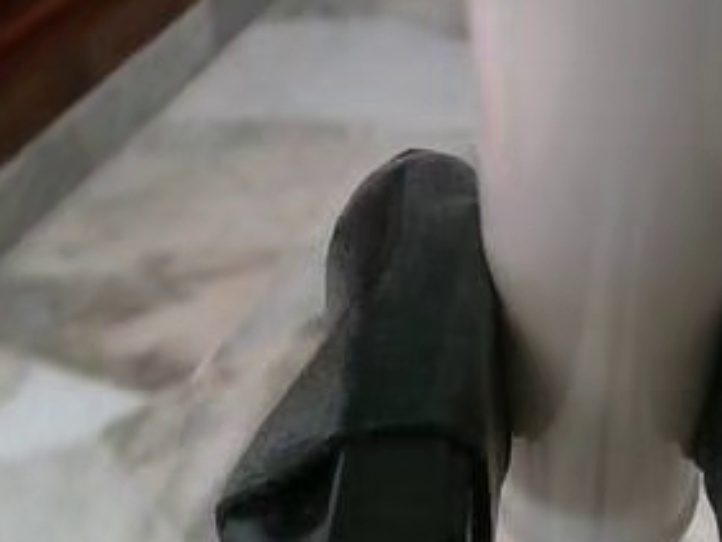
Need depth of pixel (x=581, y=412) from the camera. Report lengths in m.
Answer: Roughly 0.087m.
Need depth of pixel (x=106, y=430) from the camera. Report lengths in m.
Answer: Roughly 1.058m.
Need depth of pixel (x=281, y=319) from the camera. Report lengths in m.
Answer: Roughly 1.132m.
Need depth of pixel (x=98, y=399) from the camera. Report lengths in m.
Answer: Roughly 1.086m.
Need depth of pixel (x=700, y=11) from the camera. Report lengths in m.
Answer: Roughly 0.060m.
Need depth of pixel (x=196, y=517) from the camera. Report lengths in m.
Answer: Roughly 0.977m.
